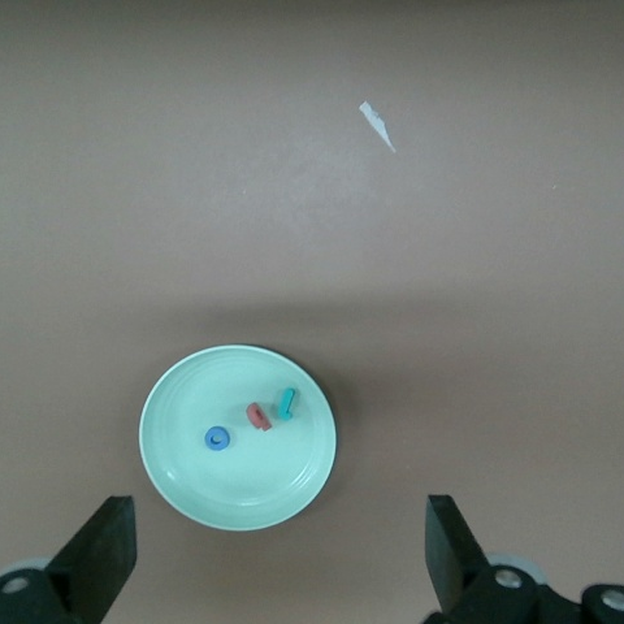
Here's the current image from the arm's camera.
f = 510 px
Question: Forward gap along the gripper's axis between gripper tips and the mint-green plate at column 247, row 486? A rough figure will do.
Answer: Around 0.36 meters

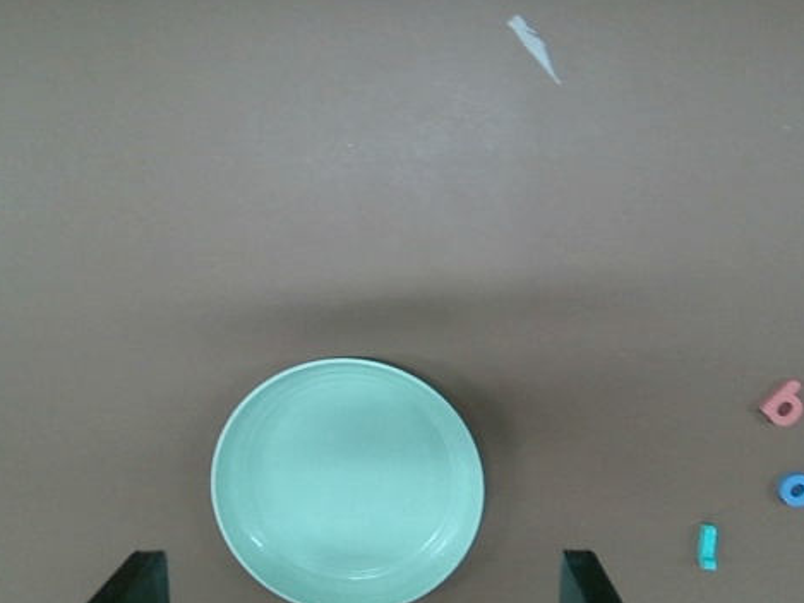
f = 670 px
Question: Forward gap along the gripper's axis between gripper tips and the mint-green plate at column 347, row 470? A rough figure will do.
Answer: Around 0.33 meters

